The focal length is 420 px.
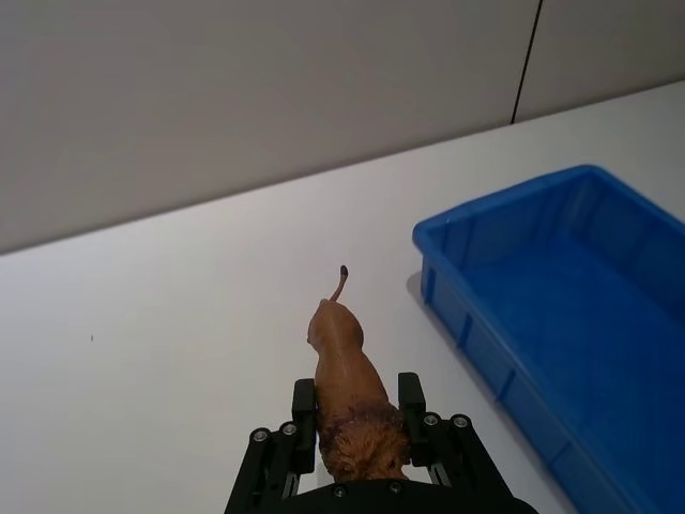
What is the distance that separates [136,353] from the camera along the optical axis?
311 millimetres

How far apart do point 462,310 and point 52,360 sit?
29.6 cm

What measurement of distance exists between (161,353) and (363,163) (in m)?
0.281

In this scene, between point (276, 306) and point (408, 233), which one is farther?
point (408, 233)

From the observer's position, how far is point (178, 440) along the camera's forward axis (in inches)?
10.67

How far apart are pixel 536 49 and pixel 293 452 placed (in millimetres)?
488

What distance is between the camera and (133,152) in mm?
372

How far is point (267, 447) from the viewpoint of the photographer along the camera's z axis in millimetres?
149

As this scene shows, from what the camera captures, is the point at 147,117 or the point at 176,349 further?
the point at 147,117

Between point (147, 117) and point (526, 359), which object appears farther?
point (147, 117)

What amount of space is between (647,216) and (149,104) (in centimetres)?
39.9

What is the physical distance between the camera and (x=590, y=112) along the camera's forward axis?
53.1cm

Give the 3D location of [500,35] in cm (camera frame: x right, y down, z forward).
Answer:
(16.2, -22.3, 43.5)

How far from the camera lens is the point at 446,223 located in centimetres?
30.1

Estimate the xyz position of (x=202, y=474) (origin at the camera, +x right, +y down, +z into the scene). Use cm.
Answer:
(-8.7, 13.8, 25.8)

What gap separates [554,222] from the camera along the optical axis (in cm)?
35.5

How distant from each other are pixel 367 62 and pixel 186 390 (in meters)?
0.325

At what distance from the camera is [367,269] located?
367 mm

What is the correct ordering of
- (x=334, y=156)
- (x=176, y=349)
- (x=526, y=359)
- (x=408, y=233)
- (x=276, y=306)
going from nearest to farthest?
1. (x=526, y=359)
2. (x=176, y=349)
3. (x=276, y=306)
4. (x=408, y=233)
5. (x=334, y=156)

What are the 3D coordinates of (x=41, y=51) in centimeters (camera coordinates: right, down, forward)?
(-21.9, -14.3, 30.1)

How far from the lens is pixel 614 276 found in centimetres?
33.9

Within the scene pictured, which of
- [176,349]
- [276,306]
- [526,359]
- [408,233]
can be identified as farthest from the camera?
[408,233]

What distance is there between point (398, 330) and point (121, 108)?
28.9cm
